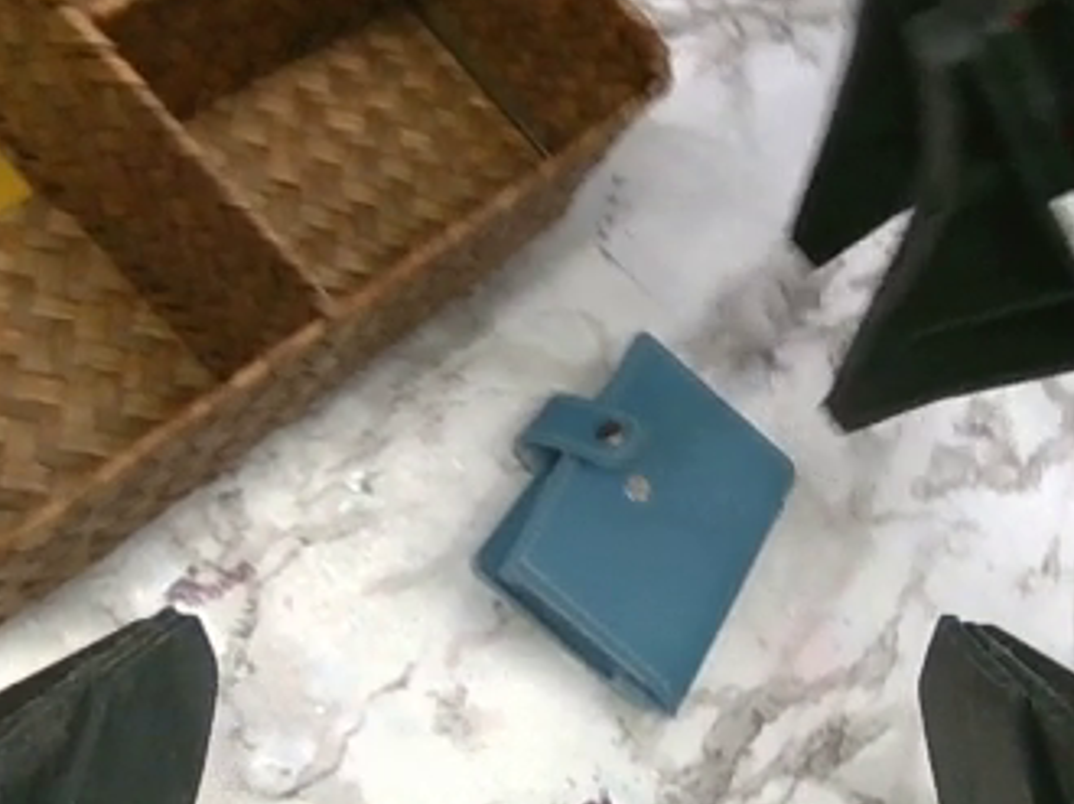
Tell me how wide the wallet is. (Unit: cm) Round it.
8

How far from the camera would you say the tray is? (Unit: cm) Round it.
42

